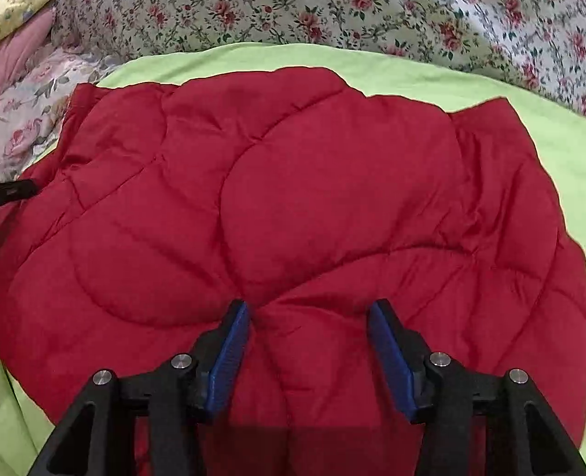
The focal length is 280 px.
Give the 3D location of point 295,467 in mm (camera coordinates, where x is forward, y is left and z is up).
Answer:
(73, 0, -78)

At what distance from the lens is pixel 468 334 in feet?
0.293

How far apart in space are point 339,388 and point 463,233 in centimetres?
8.5

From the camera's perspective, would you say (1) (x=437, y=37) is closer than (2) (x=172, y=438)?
No

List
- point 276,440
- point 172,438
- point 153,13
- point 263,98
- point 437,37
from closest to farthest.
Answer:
point 172,438 → point 276,440 → point 263,98 → point 437,37 → point 153,13

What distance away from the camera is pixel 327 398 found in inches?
3.35

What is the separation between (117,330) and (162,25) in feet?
1.737

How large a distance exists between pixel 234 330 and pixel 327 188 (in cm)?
7.1

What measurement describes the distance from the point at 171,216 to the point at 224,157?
0.045 meters

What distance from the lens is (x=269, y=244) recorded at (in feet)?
0.369

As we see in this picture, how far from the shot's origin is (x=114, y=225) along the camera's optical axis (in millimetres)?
124

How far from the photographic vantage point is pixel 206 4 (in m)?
0.329

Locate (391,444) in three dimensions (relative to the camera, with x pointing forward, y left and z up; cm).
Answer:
(7.2, -3.2, -6.9)

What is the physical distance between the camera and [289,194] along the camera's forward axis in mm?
124

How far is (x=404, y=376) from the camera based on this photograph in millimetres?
69

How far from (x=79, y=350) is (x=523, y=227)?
0.210 meters

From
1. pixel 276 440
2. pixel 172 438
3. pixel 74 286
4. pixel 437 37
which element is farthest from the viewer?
pixel 437 37

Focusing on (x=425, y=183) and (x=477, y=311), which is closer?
(x=477, y=311)

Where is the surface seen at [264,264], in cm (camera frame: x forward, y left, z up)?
(11.0, 1.1, -1.0)

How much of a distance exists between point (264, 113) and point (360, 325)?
0.134 metres

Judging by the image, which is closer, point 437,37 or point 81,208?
point 81,208

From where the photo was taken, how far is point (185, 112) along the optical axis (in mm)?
183

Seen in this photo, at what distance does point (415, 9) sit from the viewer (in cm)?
27.2
